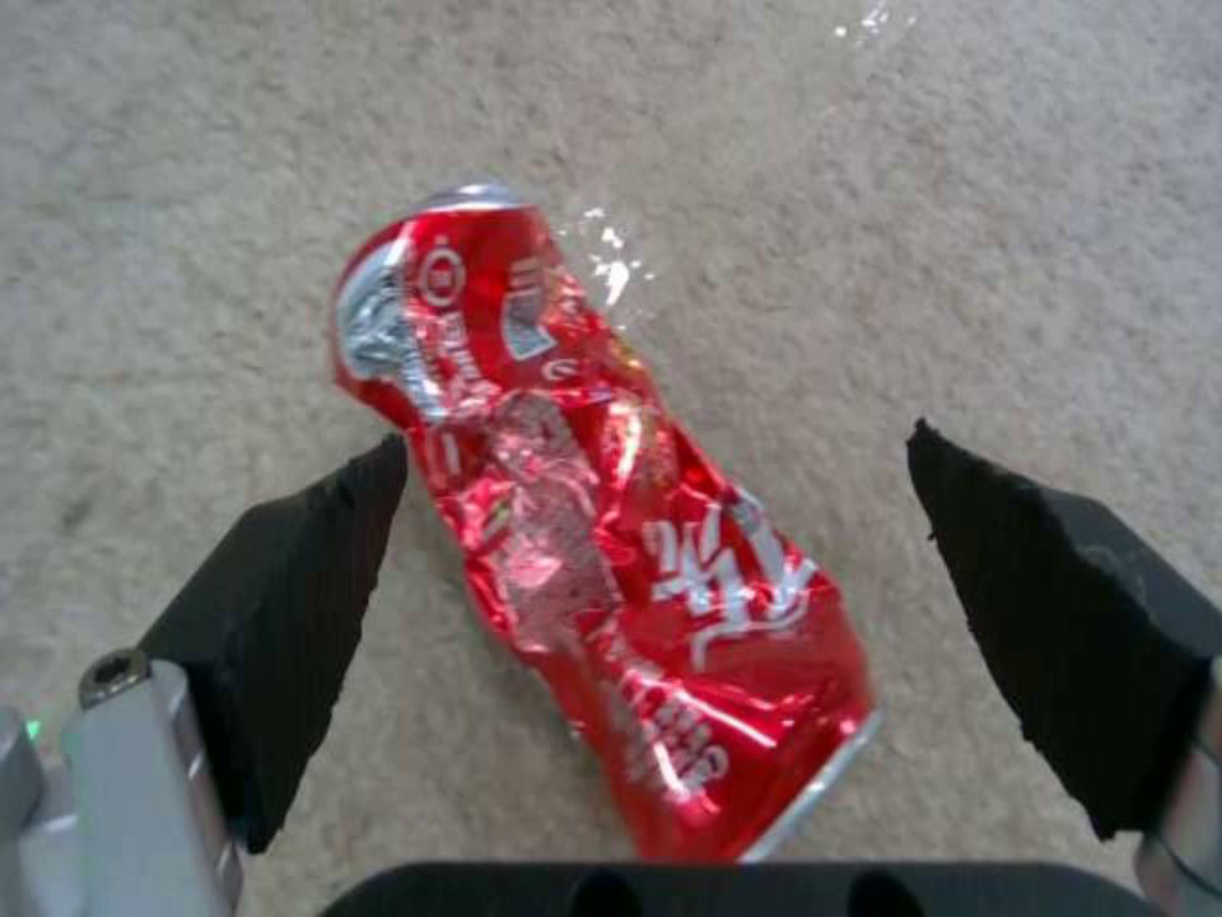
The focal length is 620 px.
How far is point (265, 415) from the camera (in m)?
0.170
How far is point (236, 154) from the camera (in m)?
0.195
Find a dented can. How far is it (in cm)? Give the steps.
Position in the image: (597, 538)
Edges: (477, 607), (704, 454)
Size in pixels = sqrt((704 - 477)^2 + (607 - 454)^2) = 274 px
Real size: about 6.1 cm
Depth = focal length * real size / size in pixels = 620 * 6.1 / 274 = 13.8 cm
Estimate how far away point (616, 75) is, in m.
0.226
